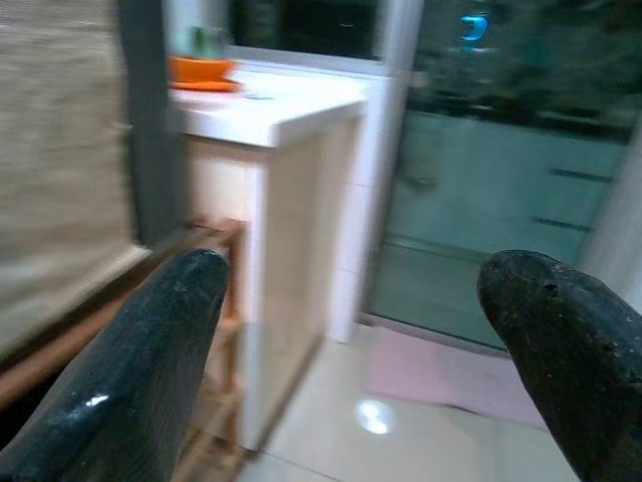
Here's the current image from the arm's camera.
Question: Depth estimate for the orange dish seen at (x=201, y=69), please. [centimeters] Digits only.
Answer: 80.6

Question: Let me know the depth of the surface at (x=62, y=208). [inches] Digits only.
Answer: 13.1

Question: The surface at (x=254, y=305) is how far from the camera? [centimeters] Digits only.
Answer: 70.1

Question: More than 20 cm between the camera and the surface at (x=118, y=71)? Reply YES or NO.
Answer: YES

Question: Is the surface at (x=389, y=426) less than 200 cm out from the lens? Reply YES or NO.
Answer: YES

